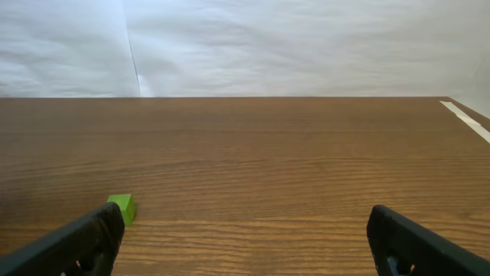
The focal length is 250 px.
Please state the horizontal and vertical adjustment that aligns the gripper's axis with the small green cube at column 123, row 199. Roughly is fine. Move the gripper 15 cm to the left and 13 cm down.
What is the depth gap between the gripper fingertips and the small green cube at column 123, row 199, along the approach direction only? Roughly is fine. 16 cm ahead.
